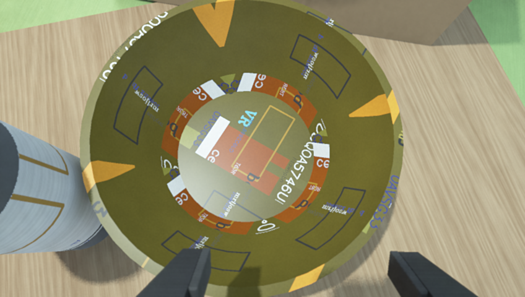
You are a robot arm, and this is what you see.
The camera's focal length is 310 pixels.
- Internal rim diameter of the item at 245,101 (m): 0.13
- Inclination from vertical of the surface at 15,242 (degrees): 0
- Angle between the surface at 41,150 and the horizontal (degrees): 90
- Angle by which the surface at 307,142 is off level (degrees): 0
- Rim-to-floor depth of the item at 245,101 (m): 0.05
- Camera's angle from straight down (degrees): 17
